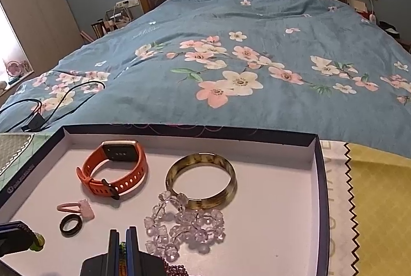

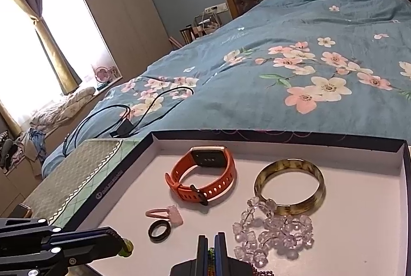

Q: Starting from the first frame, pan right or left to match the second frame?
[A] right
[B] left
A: [B] left
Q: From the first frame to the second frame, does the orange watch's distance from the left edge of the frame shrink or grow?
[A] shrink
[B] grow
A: [B] grow
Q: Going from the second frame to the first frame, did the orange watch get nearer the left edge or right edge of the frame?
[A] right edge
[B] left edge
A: [B] left edge
